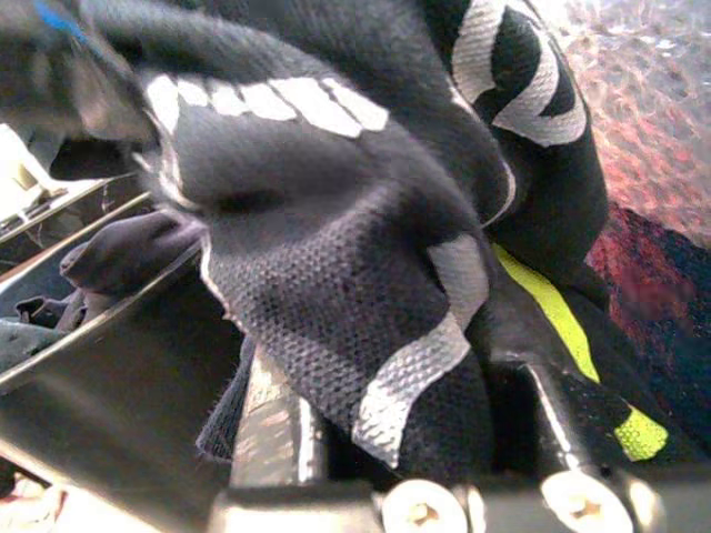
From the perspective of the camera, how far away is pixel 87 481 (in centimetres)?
26.5

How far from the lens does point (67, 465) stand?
0.255 meters

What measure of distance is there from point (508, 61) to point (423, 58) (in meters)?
0.015

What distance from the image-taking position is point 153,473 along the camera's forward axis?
0.900 ft

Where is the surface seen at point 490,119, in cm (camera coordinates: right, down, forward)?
(2.1, -2.2, 7.0)

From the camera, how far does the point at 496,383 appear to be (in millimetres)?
63

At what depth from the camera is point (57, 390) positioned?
0.744 ft

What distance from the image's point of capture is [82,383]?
0.757ft

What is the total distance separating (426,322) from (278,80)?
36 millimetres

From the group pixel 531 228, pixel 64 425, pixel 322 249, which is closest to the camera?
pixel 322 249

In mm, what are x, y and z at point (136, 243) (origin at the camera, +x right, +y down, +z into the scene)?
(-172, -14, 348)

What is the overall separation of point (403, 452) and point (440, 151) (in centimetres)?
4.0

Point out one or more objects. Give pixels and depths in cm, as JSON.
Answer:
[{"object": "knit", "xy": [333, 221], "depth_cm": 5.4}]

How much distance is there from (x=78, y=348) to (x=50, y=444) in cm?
6.6

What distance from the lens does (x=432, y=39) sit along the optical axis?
0.201 ft

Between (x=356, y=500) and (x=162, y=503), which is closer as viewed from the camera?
(x=356, y=500)

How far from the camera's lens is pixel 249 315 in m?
0.058

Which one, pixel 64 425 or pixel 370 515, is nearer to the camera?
pixel 370 515
